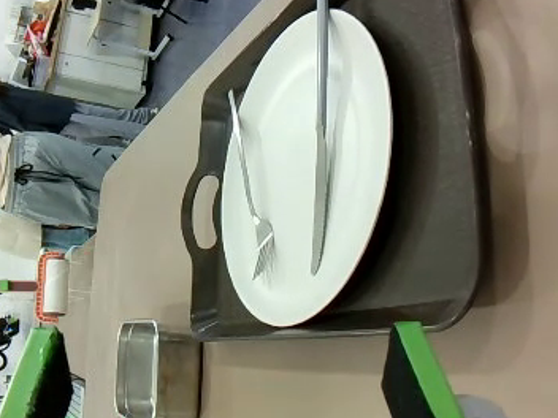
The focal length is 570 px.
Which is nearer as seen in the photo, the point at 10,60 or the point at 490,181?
the point at 490,181

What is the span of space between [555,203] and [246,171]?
32.0 cm

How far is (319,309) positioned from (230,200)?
7.89 inches

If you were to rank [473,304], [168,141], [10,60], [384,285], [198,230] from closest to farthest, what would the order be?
[473,304], [384,285], [198,230], [168,141], [10,60]

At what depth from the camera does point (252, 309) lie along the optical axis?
48.2 centimetres

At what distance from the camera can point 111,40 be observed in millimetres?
4470

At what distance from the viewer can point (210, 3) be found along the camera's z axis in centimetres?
341.0

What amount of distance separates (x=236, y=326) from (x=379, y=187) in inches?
9.44

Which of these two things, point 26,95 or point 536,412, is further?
point 26,95

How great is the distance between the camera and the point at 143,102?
4.692 metres

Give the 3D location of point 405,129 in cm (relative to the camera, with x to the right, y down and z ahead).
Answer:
(8.4, -5.3, 37.4)

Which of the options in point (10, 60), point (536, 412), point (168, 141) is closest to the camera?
point (536, 412)

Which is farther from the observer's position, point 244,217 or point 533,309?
point 244,217

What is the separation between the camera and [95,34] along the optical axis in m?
4.178

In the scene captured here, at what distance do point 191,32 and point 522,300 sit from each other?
143.15 inches

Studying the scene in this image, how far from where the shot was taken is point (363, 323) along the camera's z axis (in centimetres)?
36.4

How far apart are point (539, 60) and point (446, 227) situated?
111 mm

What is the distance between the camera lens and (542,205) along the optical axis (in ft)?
0.898

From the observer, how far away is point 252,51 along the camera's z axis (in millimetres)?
550

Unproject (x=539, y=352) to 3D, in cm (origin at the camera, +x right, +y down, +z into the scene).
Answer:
(13.1, 7.2, 26.1)

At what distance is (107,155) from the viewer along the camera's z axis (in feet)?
6.607

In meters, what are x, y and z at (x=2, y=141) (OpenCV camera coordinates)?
(-0.955, -0.230, 1.818)

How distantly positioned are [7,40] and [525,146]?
5587mm
